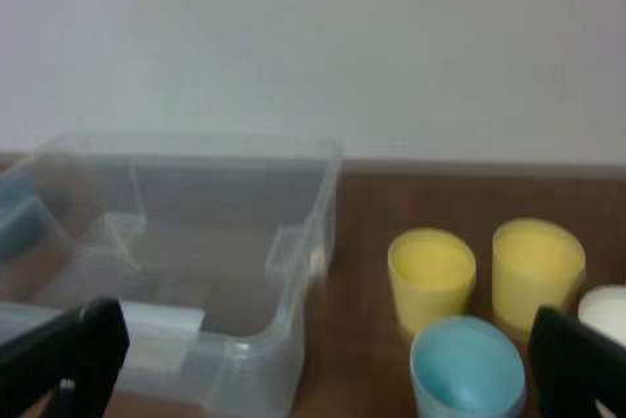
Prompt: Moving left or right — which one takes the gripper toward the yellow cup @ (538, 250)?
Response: right

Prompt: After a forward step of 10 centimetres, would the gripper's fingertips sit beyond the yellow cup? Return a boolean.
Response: false

